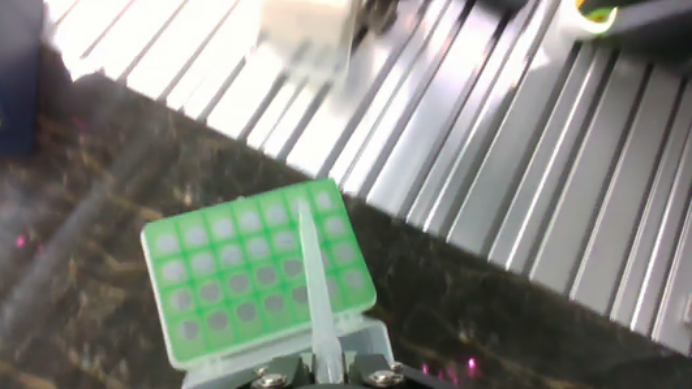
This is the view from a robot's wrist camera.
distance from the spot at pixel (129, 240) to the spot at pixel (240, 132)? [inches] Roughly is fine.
5 inches
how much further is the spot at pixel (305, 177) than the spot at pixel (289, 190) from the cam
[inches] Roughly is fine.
6 inches
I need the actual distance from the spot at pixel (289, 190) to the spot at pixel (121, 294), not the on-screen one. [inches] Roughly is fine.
7 inches
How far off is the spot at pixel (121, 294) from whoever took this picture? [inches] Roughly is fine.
18 inches
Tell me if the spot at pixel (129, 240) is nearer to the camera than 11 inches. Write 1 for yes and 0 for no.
0
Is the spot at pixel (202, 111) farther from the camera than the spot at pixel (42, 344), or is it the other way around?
the spot at pixel (202, 111)
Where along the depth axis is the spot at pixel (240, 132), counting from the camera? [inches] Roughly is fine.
21 inches
